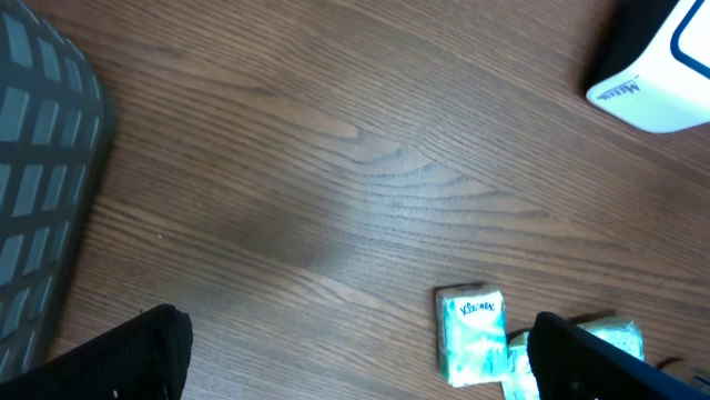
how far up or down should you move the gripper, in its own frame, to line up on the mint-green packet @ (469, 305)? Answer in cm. Move the gripper 12.8 centimeters down.
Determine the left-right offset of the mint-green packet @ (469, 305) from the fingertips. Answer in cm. Looks like 9.0 centimeters to the right.
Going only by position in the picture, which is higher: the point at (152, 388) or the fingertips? The fingertips are higher in the picture.
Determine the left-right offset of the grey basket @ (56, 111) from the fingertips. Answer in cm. Looks like 15.2 centimeters to the left.
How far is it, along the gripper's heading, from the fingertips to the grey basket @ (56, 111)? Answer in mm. Still 111 millimeters.
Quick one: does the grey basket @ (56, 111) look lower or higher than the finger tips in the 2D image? The grey basket @ (56, 111) is higher in the 2D image.
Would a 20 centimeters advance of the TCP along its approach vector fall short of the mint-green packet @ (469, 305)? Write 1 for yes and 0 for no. 0
